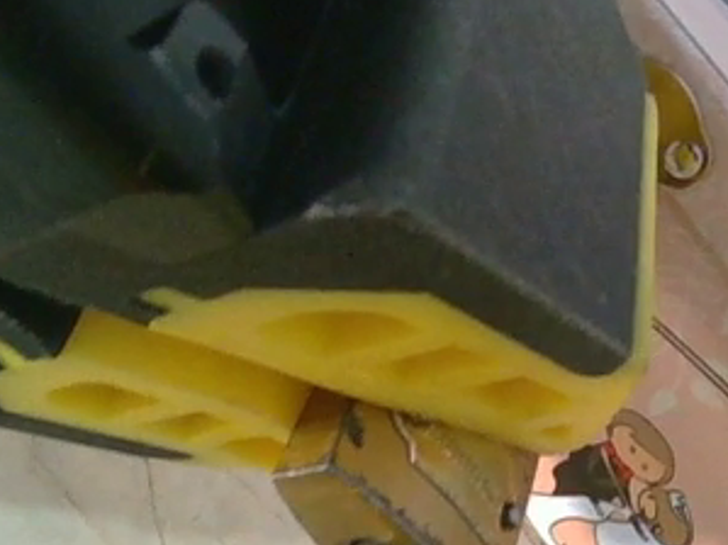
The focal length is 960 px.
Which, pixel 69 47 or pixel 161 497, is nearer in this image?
pixel 69 47

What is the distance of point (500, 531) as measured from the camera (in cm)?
10.0

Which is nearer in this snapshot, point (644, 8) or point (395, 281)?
point (395, 281)

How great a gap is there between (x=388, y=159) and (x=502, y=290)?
0.042 ft

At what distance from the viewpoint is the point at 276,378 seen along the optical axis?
0.284ft

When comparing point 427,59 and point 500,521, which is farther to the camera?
point 500,521

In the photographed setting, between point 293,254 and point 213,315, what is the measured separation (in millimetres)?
11

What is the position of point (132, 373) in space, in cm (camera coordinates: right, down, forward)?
(-1.9, 0.8, 7.7)

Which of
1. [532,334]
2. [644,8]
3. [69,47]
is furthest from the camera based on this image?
[644,8]

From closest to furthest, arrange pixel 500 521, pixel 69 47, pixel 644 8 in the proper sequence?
1. pixel 69 47
2. pixel 500 521
3. pixel 644 8

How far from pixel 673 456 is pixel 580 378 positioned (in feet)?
0.275

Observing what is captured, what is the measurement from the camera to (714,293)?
0.138 metres

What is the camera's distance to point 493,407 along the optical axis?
8.7 centimetres

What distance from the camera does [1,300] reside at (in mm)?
69

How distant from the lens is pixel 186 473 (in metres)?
0.157

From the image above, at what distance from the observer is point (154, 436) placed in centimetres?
9.4

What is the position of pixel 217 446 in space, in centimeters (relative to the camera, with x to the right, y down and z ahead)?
(-1.5, 1.8, 9.8)

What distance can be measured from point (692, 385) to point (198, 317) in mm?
102

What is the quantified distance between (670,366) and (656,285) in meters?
0.013

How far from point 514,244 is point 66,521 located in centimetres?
10.8

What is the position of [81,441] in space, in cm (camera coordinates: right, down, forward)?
(-2.9, 1.8, 9.8)

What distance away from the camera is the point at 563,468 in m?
0.172

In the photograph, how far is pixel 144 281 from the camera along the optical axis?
5.9 cm
